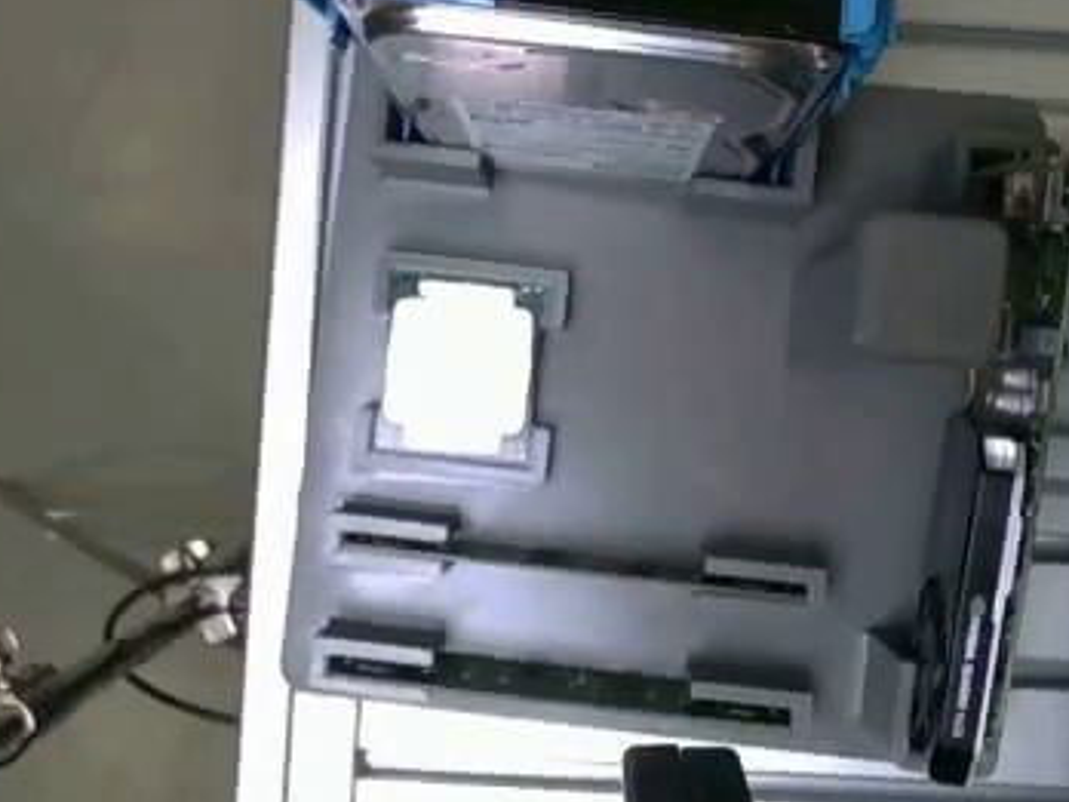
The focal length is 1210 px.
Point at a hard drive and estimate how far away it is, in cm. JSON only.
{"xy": [569, 44], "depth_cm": 23.3}
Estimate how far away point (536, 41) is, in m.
0.233
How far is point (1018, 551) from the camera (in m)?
0.295
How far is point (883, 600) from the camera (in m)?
0.367
